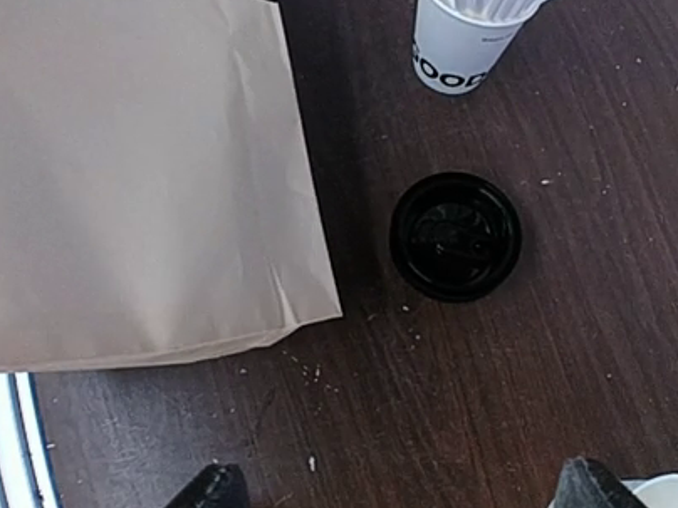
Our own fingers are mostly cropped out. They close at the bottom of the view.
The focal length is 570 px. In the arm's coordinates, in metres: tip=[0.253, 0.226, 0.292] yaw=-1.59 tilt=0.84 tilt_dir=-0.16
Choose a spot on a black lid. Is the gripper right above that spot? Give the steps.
Black lid: pixel (457, 233)
Spot straight below the gripper: (334, 447)
Error right in the picture ≈ 0.082 m
Error up in the picture ≈ 0.146 m
Picture right, in the arm's axes = (cos(yaw), sin(yaw)) = (cos(-1.59), sin(-1.59)) = (-0.019, -1.000)
Picture up, in the arm's axes = (-sin(yaw), cos(yaw)) = (1.000, -0.019)
Move = error right × picture right + error up × picture up = 0.082 × (-0.019, -1.000) + 0.146 × (1.000, -0.019) = (0.144, -0.085) m
Target = tip + move = (0.253, 0.226) + (0.144, -0.085) = (0.397, 0.141) m
Distance to move = √(0.144² + (-0.085)²) = 0.167 m
Lined up (within 0.02 m)? 0.167 ≥ 0.02, so no
